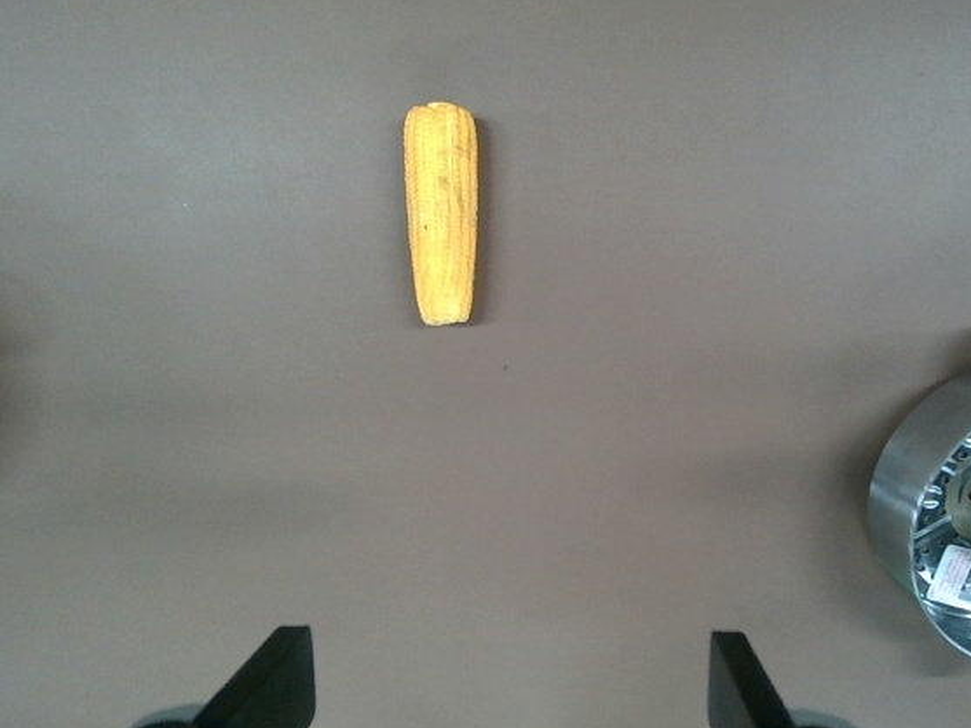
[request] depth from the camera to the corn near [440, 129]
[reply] Maybe 46.4 cm.
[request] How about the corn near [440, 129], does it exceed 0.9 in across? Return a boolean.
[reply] True
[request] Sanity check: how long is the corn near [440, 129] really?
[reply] Around 15.4 cm long.
